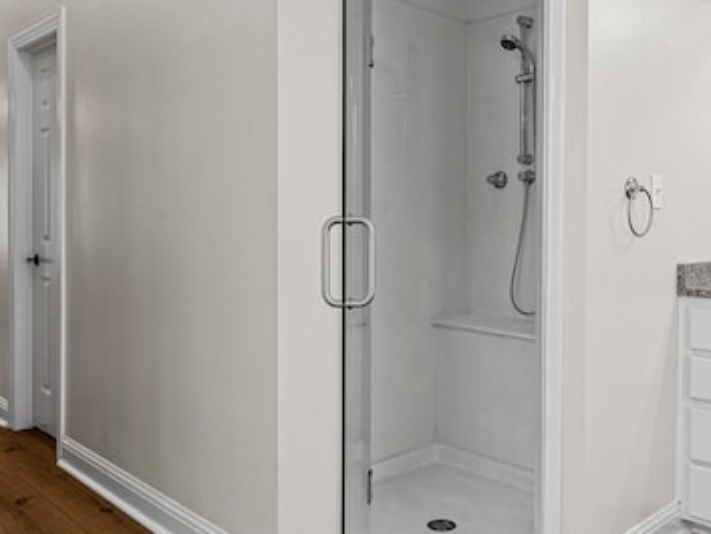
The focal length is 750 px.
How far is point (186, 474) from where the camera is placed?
2.87 metres

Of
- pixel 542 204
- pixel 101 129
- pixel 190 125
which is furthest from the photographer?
pixel 101 129

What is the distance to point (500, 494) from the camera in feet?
10.5

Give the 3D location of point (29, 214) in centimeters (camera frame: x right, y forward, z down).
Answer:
(-180, 437, -30)

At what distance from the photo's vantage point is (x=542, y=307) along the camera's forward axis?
233 centimetres

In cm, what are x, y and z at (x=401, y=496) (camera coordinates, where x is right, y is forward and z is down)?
(20, 320, 96)

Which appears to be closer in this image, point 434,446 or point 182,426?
point 182,426

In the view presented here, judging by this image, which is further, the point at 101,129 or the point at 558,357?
the point at 101,129

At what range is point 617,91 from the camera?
2337 mm

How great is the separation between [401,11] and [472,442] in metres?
2.01

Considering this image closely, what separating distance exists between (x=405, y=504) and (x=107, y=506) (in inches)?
48.5

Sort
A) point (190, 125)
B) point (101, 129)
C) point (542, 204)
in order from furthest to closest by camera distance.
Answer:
point (101, 129) → point (190, 125) → point (542, 204)

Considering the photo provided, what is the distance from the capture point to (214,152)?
2.62m

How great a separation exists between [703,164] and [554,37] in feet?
3.15

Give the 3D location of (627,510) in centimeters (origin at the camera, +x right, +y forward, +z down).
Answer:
(92, 252, 82)

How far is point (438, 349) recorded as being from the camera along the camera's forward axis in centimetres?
362

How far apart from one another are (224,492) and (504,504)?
1.15 metres

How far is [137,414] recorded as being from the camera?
3160 millimetres

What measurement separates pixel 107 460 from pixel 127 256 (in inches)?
35.3

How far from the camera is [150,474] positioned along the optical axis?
309 centimetres

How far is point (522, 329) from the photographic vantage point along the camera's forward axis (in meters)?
3.33

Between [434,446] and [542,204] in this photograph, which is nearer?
[542,204]

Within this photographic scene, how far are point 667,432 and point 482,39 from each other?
6.61ft
